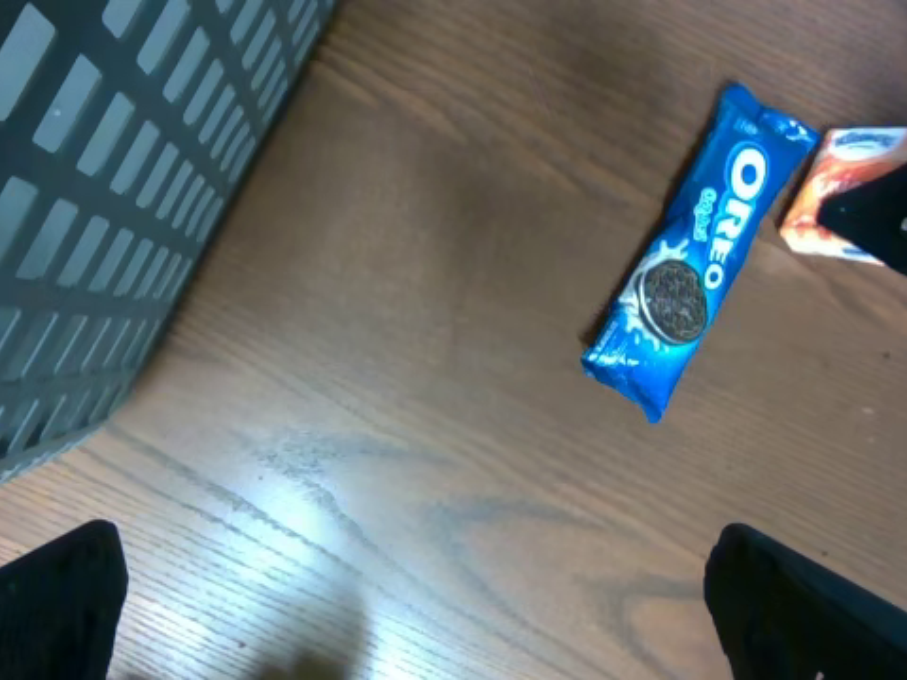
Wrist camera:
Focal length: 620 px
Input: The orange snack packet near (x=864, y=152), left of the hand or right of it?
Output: Should be right.
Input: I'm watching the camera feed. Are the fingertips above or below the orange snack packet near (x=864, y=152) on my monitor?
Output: The fingertips appear below the orange snack packet near (x=864, y=152) in the 2D image.
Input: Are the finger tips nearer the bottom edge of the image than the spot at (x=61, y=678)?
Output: No.
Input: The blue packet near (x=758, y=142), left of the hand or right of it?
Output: Should be right.
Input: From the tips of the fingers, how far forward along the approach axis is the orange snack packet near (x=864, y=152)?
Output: About 27.3 cm along the axis.
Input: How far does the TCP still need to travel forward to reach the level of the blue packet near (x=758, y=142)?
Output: That'd be 30.0 cm.
